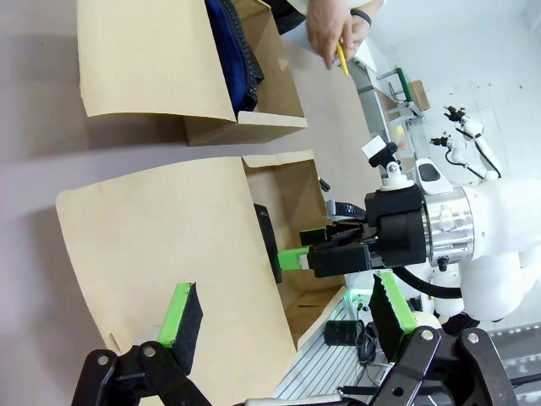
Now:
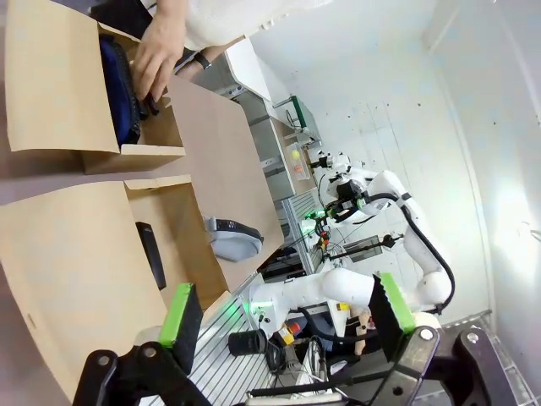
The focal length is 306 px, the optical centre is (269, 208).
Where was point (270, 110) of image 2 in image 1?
[374, 81]
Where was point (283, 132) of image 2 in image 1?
[387, 106]
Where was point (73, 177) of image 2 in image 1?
[173, 148]
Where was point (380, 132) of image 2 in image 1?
[482, 112]
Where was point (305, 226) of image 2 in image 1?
hidden
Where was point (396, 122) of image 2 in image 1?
[499, 103]
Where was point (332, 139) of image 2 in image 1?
[434, 116]
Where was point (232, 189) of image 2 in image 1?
[345, 165]
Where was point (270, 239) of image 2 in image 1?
hidden
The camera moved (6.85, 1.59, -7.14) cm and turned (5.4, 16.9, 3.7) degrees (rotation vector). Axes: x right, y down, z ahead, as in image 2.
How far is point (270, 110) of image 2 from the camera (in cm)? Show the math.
In image 1: (374, 81)
Lens distortion: too large to triangulate
Depth ≈ 201.7 cm
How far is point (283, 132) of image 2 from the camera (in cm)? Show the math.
In image 1: (387, 106)
Lens distortion: too large to triangulate
Depth ≈ 211.8 cm
